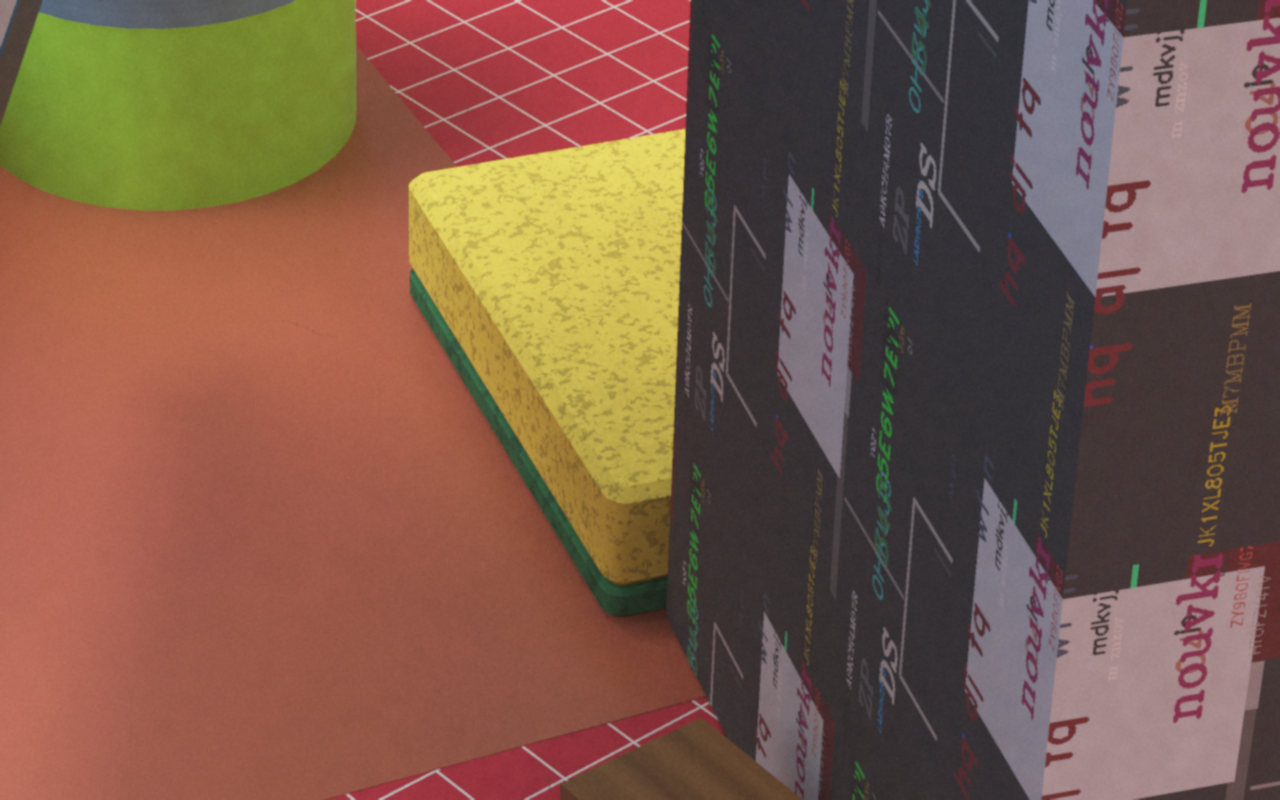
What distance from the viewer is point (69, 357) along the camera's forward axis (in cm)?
73.8

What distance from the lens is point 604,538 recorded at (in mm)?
669

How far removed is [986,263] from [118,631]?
21.9 cm

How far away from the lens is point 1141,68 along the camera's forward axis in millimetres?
453

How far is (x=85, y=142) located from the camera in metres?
0.78

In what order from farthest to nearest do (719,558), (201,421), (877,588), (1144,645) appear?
(201,421), (719,558), (877,588), (1144,645)

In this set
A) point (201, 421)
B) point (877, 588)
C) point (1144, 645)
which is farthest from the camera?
point (201, 421)

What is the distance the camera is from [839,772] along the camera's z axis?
0.59 m

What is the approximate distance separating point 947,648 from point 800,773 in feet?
0.26

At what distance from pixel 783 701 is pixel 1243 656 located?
0.401 feet

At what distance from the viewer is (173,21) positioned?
75.9cm

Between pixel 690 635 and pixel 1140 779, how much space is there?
0.16m

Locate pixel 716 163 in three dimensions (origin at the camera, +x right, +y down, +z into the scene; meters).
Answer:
(0.012, -0.036, 0.610)

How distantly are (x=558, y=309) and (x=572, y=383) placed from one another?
0.077 ft

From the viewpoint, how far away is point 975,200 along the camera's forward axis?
50.3cm

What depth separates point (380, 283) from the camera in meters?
0.76

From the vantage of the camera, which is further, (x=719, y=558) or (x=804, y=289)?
(x=719, y=558)

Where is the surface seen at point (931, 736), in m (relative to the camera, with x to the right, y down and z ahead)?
(0.040, 0.046, 0.550)

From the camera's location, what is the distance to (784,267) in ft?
1.92

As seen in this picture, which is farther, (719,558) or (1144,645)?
(719,558)

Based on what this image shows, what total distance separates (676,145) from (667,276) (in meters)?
0.05

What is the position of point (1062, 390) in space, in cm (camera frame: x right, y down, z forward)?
(5.1, -0.1, 48.3)
